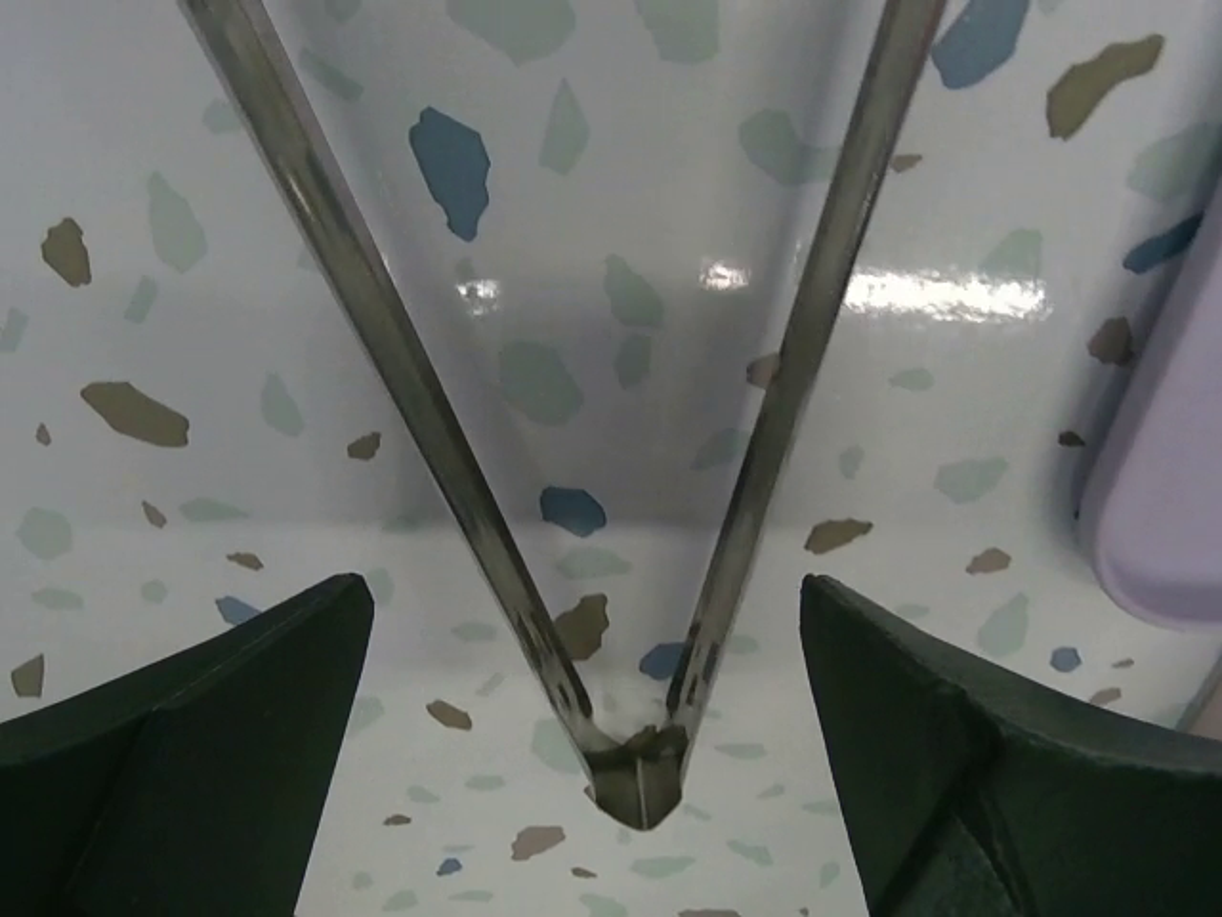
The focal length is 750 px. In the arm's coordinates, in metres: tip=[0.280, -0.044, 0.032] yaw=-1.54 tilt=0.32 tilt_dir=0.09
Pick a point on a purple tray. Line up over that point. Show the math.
Purple tray: pixel (1152, 505)
Spot straight below the gripper: (587, 525)
Gap right in the image ≈ 0.124 m
Gap up in the image ≈ 0.008 m
Image right, in the arm's axes = (cos(yaw), sin(yaw)) = (cos(-1.54), sin(-1.54)) = (0.031, -1.000)
Image up, in the arm's axes = (-sin(yaw), cos(yaw)) = (1.000, 0.031)
Move = gap right × image right + gap up × image up = 0.124 × (0.031, -1.000) + 0.008 × (1.000, 0.031) = (0.012, -0.124) m
New position = tip + move = (0.280, -0.044) + (0.012, -0.124) = (0.292, -0.168) m
Length of the move = √(0.012² + (-0.124)²) = 0.125 m
Lined up before moving (within 0.02 m)? 0.125 ≥ 0.02, so no
